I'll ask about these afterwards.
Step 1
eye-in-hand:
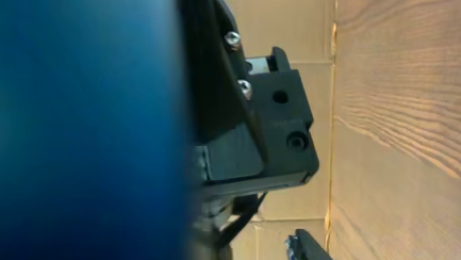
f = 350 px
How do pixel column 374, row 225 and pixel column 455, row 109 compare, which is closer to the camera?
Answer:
pixel column 455, row 109
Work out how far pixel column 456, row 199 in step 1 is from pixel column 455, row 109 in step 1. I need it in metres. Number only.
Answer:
0.10
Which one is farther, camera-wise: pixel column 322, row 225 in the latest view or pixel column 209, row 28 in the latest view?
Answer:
pixel column 322, row 225 in the latest view
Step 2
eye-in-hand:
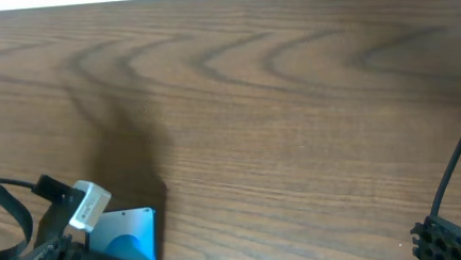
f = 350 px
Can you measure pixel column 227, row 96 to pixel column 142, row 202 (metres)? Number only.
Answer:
0.17
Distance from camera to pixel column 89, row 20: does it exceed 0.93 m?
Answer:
No
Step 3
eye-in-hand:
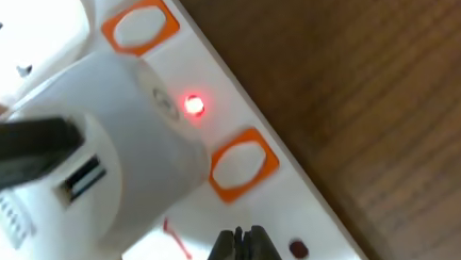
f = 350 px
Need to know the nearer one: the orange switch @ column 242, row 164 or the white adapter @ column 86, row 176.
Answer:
white adapter
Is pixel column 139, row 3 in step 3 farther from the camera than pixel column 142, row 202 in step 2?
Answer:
No
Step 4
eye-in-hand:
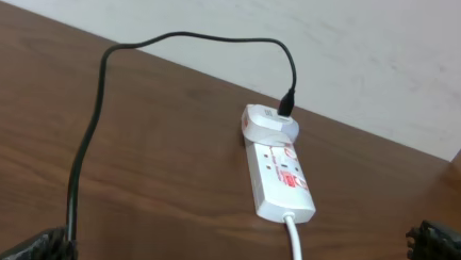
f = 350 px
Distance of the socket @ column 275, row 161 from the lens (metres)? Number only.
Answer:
0.41
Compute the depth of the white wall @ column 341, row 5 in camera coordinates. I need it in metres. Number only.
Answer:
0.57
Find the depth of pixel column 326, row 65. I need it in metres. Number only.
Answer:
0.62
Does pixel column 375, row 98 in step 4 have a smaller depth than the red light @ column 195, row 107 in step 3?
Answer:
No
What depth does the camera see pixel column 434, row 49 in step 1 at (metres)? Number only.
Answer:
0.40
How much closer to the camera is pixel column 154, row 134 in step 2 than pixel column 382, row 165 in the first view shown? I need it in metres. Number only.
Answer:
0.10
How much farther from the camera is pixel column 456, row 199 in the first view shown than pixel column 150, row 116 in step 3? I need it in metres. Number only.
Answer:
0.29
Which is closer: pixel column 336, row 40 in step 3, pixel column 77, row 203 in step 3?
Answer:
pixel column 77, row 203 in step 3
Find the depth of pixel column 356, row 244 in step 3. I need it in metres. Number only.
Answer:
0.12
